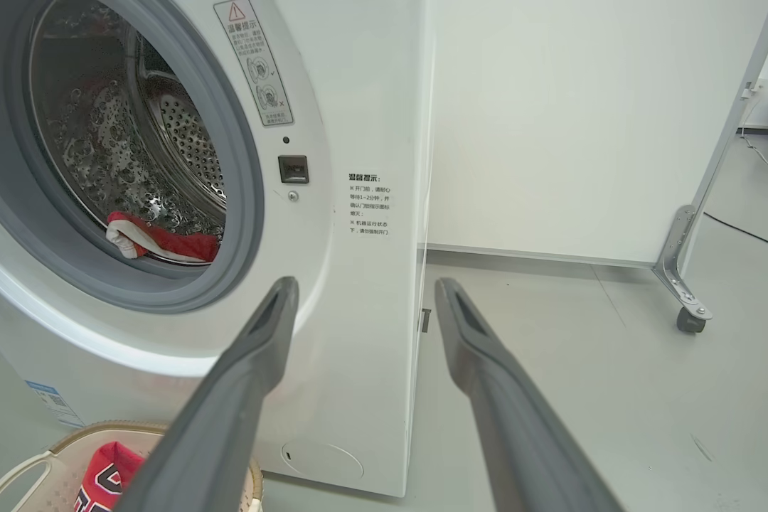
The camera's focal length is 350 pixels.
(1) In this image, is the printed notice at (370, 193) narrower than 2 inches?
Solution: Yes.
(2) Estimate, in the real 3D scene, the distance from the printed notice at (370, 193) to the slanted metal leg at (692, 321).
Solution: 34.5 inches.
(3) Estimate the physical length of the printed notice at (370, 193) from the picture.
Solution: 1.8 inches.
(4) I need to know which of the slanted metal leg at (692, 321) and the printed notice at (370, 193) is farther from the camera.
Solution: The slanted metal leg.
